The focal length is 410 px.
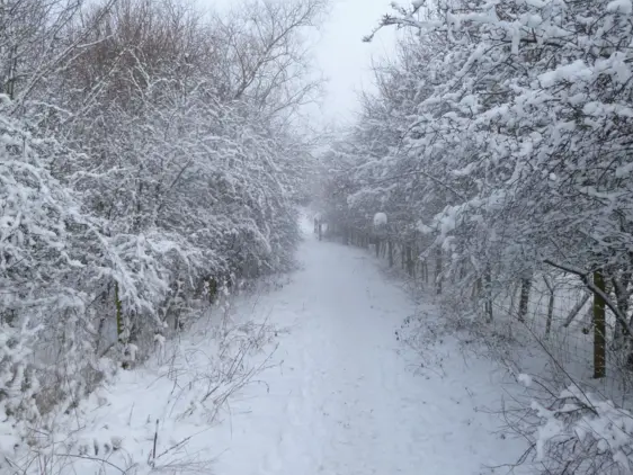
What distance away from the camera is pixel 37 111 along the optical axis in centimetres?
575

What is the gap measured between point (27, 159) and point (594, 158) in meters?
5.44

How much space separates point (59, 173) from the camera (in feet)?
17.9

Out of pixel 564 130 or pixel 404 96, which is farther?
pixel 404 96

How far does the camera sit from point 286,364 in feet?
23.8

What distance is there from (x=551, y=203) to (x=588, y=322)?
2297 mm

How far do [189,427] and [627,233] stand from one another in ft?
16.9

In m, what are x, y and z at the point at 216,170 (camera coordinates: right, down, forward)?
(-1.86, -1.24, 7.55)

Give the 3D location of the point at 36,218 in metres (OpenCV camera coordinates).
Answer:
(-2.78, -0.19, 3.98)

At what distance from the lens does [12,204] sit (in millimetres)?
3782

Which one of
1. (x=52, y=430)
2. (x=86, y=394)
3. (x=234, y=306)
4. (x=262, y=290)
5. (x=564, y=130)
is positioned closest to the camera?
(x=564, y=130)

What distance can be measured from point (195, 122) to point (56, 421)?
5.37m

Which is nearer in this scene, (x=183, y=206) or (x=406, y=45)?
(x=183, y=206)

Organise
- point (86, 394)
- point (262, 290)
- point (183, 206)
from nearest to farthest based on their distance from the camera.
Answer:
point (86, 394) < point (183, 206) < point (262, 290)

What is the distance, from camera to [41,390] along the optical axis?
13.3 ft

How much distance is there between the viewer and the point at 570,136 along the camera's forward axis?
3.41 meters

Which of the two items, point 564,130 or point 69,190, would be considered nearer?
point 564,130

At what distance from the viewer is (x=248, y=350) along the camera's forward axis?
7467 mm

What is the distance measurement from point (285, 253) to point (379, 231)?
549cm

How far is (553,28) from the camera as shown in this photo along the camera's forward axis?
3.14 m

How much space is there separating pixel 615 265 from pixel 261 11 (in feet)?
44.3

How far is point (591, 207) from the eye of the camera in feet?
15.1

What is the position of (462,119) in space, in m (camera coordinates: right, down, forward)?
(1.64, -1.33, 4.71)
